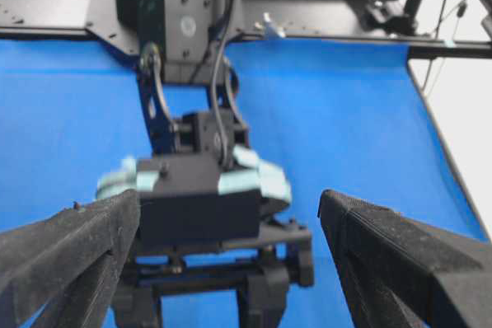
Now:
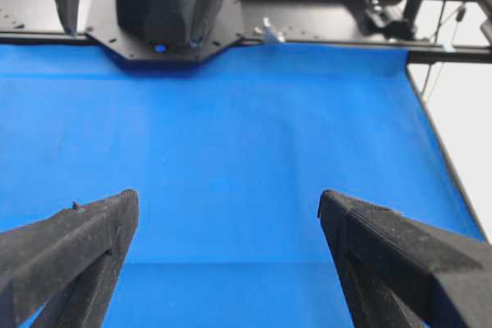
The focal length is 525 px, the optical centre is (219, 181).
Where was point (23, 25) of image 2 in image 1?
[23, 20]
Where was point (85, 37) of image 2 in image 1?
[84, 32]
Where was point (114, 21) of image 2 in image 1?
[113, 15]
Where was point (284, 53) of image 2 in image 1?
[285, 49]
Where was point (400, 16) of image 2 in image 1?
[400, 11]
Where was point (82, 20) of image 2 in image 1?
[81, 14]
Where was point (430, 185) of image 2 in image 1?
[431, 180]
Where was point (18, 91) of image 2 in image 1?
[18, 87]
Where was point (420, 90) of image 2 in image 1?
[421, 85]
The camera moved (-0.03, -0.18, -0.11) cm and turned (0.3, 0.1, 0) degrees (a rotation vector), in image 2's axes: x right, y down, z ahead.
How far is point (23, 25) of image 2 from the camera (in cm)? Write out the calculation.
In image 1: (23, 20)
Lens distortion: small
Corrected for the turn = (23, 20) rotated by (-0.3, -0.1, 0) degrees = (22, 23)
Disparity in y = 23 - 25 = -2 px, too small to triangulate
Estimated depth ~ 67.3 cm
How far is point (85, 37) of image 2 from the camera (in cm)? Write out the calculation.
In image 1: (84, 32)
Lens distortion: small
Corrected for the turn = (84, 32) rotated by (-0.3, -0.1, 0) degrees = (83, 35)
Disparity in x = 83 - 85 = -2 px, too small to triangulate
Estimated depth ~ 64.2 cm
